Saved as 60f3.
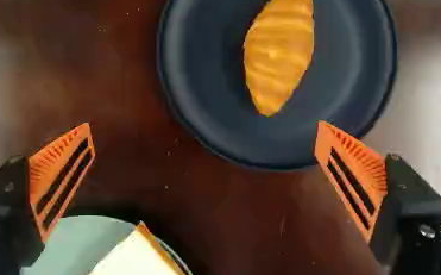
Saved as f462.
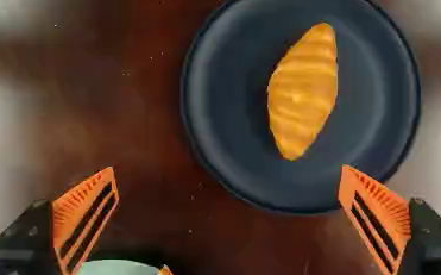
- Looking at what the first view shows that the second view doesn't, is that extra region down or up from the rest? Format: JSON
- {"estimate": "down"}
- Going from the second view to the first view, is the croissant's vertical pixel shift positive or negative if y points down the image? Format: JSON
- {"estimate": "negative"}
